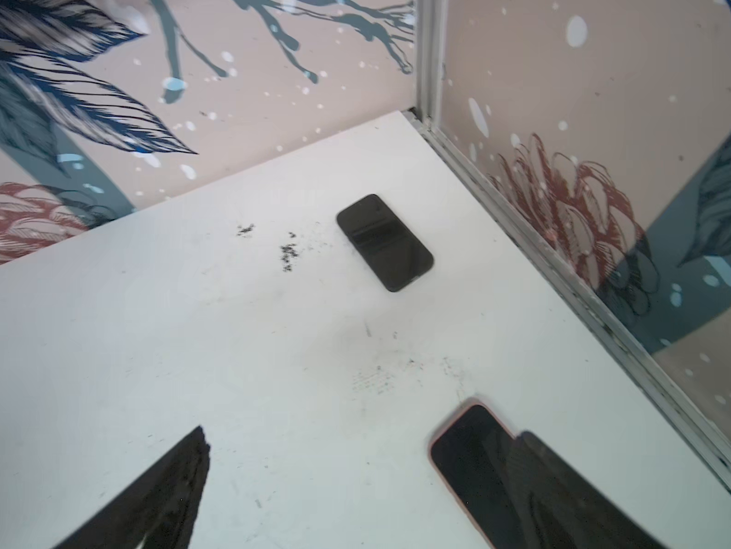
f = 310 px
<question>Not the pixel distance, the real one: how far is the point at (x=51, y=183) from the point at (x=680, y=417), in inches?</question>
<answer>~33.7 in</answer>
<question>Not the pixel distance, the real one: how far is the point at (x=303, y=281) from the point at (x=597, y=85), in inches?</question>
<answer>~14.6 in</answer>
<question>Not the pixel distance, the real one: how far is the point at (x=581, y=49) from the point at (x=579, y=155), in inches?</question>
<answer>~3.8 in</answer>
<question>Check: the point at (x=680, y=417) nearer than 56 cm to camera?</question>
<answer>Yes</answer>
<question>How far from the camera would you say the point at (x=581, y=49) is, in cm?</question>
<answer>~29.6 cm</answer>
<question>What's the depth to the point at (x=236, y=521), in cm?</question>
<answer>~29.1 cm</answer>
